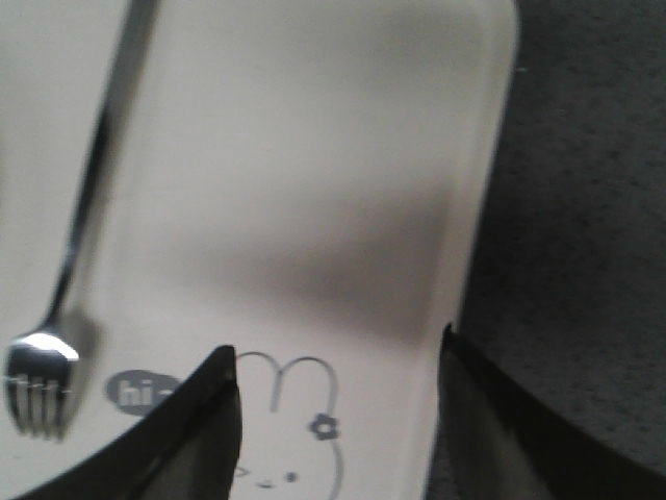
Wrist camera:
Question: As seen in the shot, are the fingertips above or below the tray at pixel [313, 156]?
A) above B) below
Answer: B

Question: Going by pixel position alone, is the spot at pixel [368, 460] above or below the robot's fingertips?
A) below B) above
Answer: A

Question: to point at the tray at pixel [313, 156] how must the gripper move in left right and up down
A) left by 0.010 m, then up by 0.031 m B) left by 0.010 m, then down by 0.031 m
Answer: A

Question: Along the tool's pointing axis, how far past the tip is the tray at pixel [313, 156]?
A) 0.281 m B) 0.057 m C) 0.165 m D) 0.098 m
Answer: D

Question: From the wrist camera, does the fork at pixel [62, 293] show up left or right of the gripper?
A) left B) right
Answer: A

